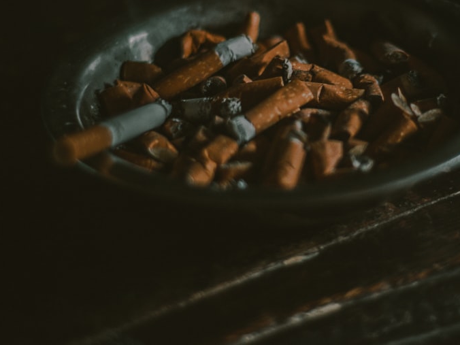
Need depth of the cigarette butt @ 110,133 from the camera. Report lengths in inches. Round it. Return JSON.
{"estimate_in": 9}
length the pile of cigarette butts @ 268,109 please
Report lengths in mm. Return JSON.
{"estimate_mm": 121}
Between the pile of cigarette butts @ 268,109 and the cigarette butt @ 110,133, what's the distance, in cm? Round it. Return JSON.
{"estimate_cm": 5}
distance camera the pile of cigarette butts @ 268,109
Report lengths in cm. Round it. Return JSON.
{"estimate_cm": 24}
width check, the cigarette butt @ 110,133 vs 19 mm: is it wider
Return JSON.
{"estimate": false}
